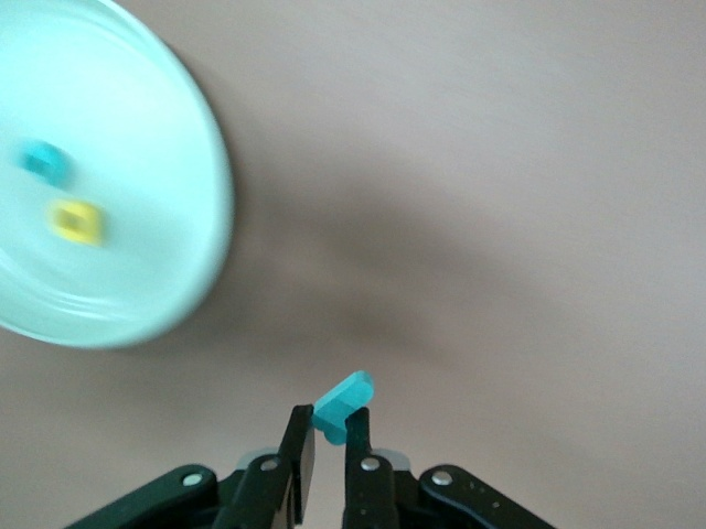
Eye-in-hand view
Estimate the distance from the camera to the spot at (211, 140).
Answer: 22 cm.
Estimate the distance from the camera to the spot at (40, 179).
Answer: 24 cm.
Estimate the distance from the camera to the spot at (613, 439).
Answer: 28 cm.
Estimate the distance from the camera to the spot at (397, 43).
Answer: 22 cm.
